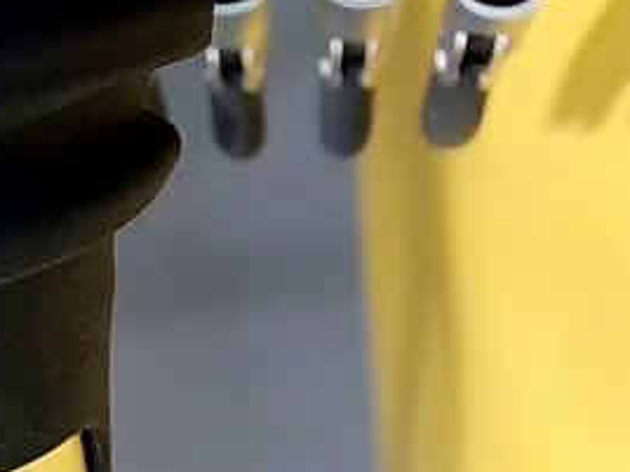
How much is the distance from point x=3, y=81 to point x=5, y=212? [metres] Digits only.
0.011

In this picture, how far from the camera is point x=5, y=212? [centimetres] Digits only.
5.5

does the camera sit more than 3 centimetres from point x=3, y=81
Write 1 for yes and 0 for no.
1

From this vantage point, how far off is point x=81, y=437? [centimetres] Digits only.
7.5

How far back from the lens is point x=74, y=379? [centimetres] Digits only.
7.1

